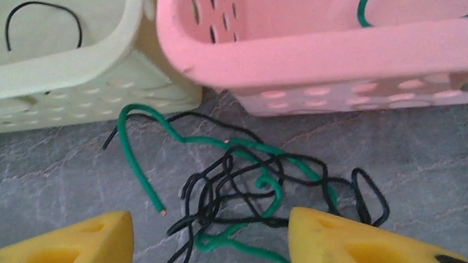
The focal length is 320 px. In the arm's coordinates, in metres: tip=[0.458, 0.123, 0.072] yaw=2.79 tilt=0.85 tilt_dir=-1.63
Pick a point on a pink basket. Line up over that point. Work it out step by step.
Pink basket: pixel (312, 51)
Spot straight below the gripper: (246, 221)
Error right in the image ≈ 0.033 m
Error up in the image ≈ 0.033 m
Image right, in the arm's axes = (cos(yaw), sin(yaw)) = (cos(2.79), sin(2.79)) = (-0.939, 0.344)
Image up, in the arm's axes = (-sin(yaw), cos(yaw)) = (-0.344, -0.939)
Move = error right × image right + error up × image up = 0.033 × (-0.939, 0.344) + 0.033 × (-0.344, -0.939) = (-0.042, -0.020) m
Goal = tip + move = (0.458, 0.123) + (-0.042, -0.020) = (0.416, 0.103) m
Length of the move = √((-0.042)² + (-0.020)²) = 0.047 m
Lined up already (within 0.02 m)? 0.047 ≥ 0.02, so no
